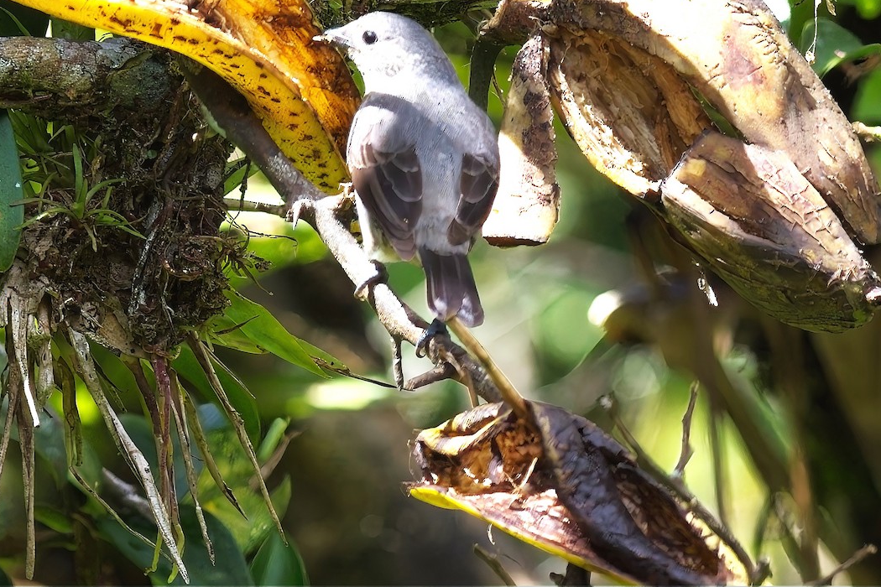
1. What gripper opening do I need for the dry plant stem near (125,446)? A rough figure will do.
approximately 6 mm
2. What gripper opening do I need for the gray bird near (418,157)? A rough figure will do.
approximately 56 mm
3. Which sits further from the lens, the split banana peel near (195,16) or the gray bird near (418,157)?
the gray bird
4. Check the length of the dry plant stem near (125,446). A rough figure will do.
approximately 100 mm
